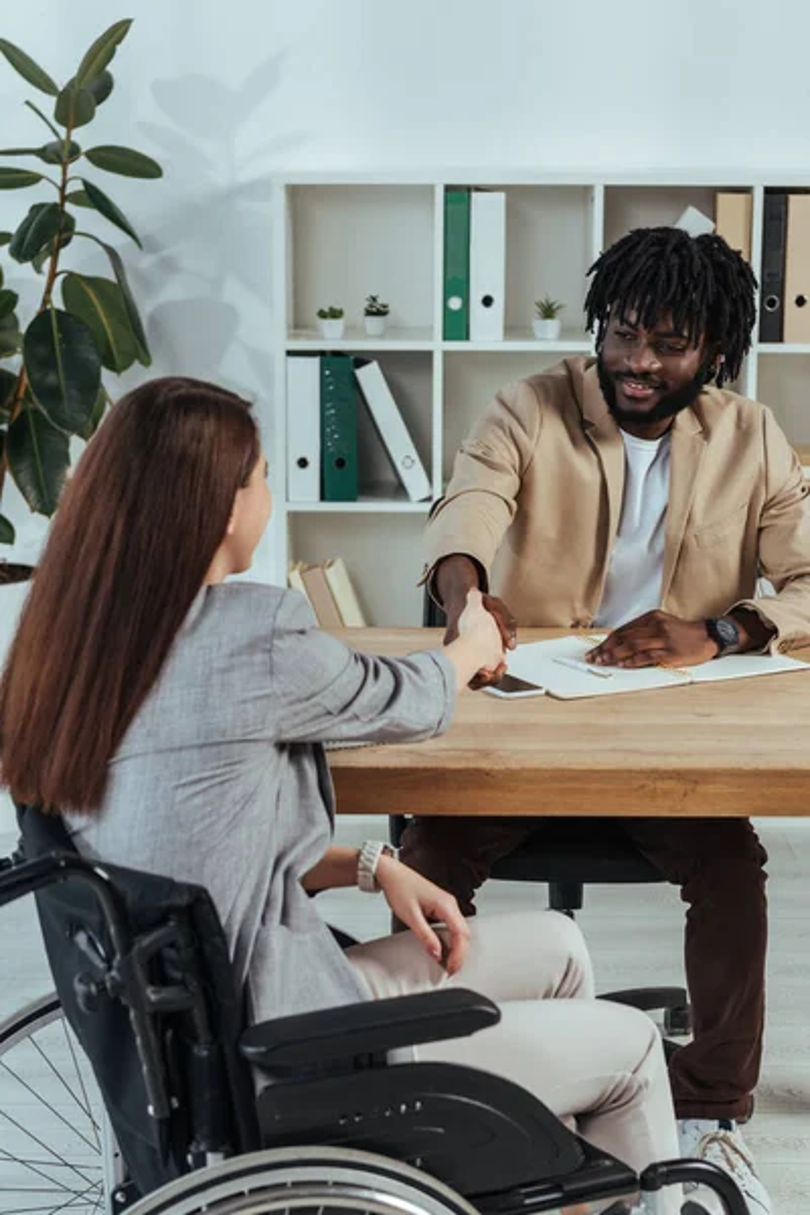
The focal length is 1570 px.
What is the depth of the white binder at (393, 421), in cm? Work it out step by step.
Edge pixels: (359, 358), (424, 502)
Actual size ≈ 35.1 cm
Size in the image = √((424 − 359)² + (502 − 358)²) = 158 px
Distance = focal length × actual size / size in the image = 1570 × 35.1 / 158 = 348.8 cm
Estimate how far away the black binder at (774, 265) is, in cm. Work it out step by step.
Edge pixels: (776, 189), (771, 343)
Actual size ≈ 33.0 cm
Size in the image = √((776 − 771)² + (343 − 189)²) = 154 px
Distance = focal length × actual size / size in the image = 1570 × 33.0 / 154 = 336.4 cm
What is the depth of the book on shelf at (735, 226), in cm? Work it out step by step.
Edge pixels: (747, 191), (745, 259)
Actual size ≈ 14.5 cm
Size in the image = √((747 − 745)² + (259 − 191)²) = 68 px
Distance = focal length × actual size / size in the image = 1570 × 14.5 / 68 = 334.8 cm
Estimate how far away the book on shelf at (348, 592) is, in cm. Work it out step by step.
Edge pixels: (331, 560), (357, 628)
Actual size ≈ 16.8 cm
Size in the image = √((357 − 331)² + (628 − 560)²) = 73 px
Distance = focal length × actual size / size in the image = 1570 × 16.8 / 73 = 361.3 cm
